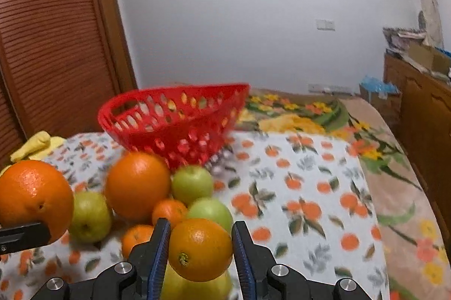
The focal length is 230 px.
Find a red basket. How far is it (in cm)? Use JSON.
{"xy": [182, 124], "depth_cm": 26.7}
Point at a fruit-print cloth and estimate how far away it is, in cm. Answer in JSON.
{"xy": [299, 190], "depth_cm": 27.9}
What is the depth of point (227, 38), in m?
1.906
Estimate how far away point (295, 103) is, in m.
1.196
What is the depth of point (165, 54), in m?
2.178
